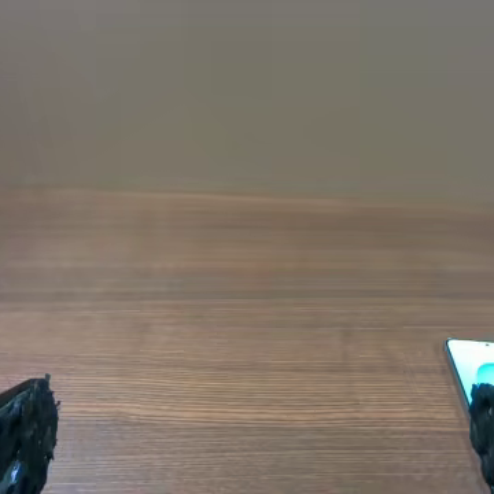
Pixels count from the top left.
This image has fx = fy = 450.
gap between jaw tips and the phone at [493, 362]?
12.4 inches
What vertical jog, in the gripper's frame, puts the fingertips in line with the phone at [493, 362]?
down: 6.4 inches
